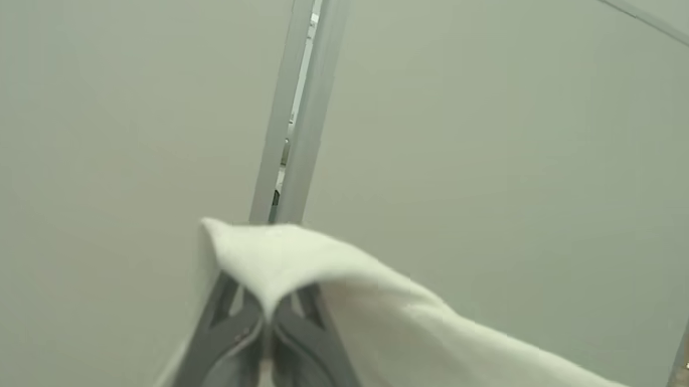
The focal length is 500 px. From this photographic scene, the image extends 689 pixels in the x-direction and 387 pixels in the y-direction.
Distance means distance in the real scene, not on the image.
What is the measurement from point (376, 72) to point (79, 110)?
1.369 ft

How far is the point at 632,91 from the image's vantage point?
3.407 feet

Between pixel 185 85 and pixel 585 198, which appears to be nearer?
pixel 185 85

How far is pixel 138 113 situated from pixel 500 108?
0.584 metres

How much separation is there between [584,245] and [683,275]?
0.351 meters

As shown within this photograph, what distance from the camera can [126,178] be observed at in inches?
22.74

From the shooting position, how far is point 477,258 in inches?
35.16

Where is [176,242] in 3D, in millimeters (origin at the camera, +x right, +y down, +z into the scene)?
(-221, 64, 621)

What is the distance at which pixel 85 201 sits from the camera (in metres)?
0.554

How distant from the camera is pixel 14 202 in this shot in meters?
0.509

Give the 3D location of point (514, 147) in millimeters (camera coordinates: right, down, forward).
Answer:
(281, -76, 903)

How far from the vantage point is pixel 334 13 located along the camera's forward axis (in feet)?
2.334

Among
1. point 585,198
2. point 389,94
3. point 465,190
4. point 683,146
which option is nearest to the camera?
point 389,94

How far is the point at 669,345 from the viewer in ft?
4.029

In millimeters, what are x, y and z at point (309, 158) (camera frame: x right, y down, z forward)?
(-52, -50, 715)

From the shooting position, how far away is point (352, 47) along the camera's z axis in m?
0.726

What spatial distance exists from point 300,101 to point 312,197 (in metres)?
0.138

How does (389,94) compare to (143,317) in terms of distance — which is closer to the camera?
(143,317)

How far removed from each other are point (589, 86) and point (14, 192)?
952mm

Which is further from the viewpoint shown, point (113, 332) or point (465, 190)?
point (465, 190)

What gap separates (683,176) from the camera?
115.0 centimetres

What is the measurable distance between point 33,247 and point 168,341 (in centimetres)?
21.7

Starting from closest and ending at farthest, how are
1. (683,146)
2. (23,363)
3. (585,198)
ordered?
(23,363) → (585,198) → (683,146)
